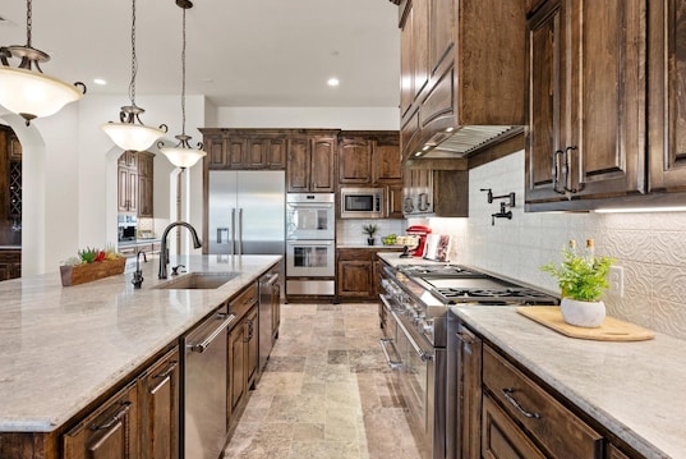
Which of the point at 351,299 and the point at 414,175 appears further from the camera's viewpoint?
the point at 351,299

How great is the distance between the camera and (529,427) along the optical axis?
117 cm

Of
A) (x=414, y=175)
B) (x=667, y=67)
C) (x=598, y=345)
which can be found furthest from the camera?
(x=414, y=175)

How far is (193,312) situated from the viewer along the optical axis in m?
1.59

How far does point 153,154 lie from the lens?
8.22m

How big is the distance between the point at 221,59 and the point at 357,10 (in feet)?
6.11

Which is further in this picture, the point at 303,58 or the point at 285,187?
the point at 285,187

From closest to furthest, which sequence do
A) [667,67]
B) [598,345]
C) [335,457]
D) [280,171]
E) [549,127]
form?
[667,67]
[598,345]
[549,127]
[335,457]
[280,171]

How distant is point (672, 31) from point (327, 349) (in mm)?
3525

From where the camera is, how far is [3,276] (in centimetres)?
568

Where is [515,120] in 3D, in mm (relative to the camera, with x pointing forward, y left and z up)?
(1733, -786, 499)

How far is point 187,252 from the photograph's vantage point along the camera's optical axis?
7689 millimetres

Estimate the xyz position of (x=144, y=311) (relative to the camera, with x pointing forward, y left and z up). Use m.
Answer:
(1.59, 0.85, -0.35)

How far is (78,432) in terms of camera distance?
0.86 metres

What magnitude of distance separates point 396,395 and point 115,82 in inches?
216

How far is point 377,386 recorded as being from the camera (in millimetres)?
3053

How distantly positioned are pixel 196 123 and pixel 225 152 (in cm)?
66

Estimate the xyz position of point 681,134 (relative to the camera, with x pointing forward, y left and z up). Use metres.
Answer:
(0.97, -0.85, 0.24)

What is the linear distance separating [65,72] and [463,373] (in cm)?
591

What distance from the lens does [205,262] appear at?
3389mm

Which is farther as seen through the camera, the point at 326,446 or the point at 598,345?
the point at 326,446

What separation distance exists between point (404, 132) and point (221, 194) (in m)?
3.64

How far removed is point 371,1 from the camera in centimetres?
327
